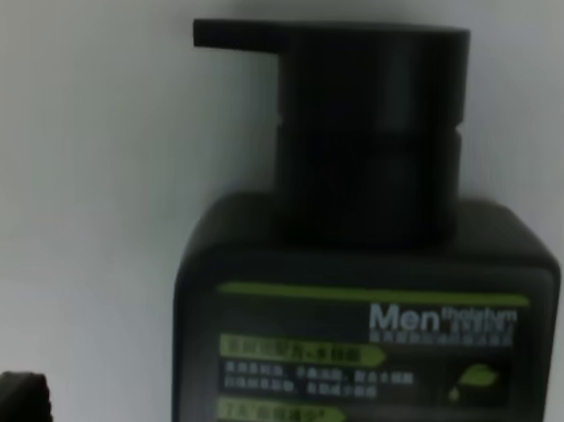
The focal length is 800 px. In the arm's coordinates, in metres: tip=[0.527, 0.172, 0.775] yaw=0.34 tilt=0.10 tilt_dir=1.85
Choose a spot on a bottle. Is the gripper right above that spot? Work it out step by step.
Bottle: at (364, 379)
Where the gripper would land: (311, 361)
Offset right in the image ~ 0.008 m
Offset up in the image ~ -0.003 m
Image right, in the arm's axes = (cos(yaw), sin(yaw)) = (cos(0.34), sin(0.34)) = (0.943, 0.333)
Image up, in the arm's axes = (-sin(yaw), cos(yaw)) = (-0.333, 0.943)
Move = offset right * image right + offset up * image up = 0.008 * (0.943, 0.333) + (-0.003) * (-0.333, 0.943) = (0.009, 0.000) m
New position = tip + move = (0.527, 0.172) + (0.009, 0.000) = (0.536, 0.172) m
Length of the move = sqrt(0.009**2 + 0.000**2) = 0.009 m
Lined up (within 0.02 m)? 0.009 < 0.02, so yes
